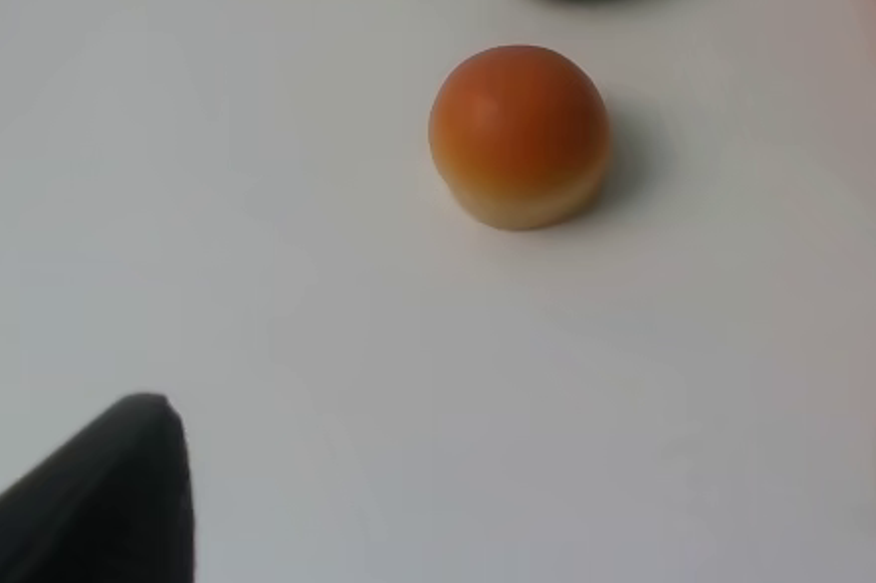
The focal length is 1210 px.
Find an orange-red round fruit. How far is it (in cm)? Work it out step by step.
Position in the image: (518, 126)
Endpoints: (519, 46), (519, 227)
Size in the image = 227 - 46 = 181 px
True size ~ 6.7 cm
Distance = focal length * true size / size in the image = 1210 * 6.7 / 181 = 44.8 cm
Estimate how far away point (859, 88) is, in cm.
49.0
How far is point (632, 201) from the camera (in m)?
0.459
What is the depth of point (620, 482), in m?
0.388
